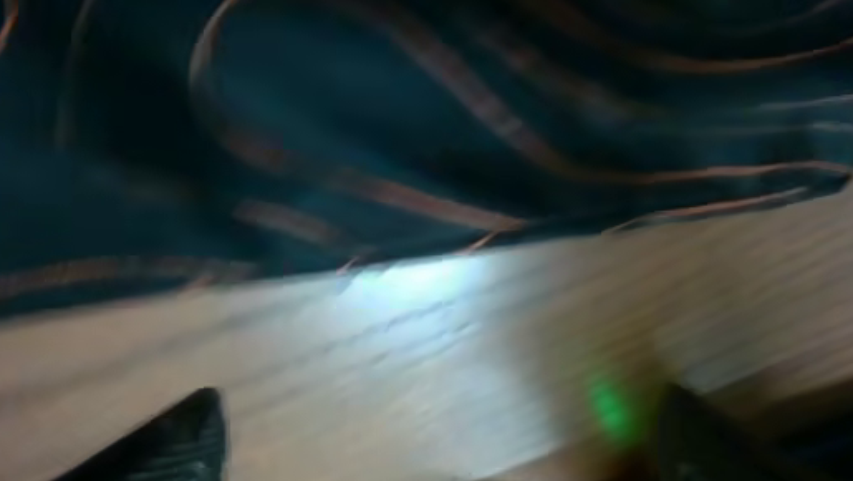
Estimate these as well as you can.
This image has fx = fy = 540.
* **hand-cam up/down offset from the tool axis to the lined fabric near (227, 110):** 5cm up
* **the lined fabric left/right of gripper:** left
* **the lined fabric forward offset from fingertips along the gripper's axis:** 4cm
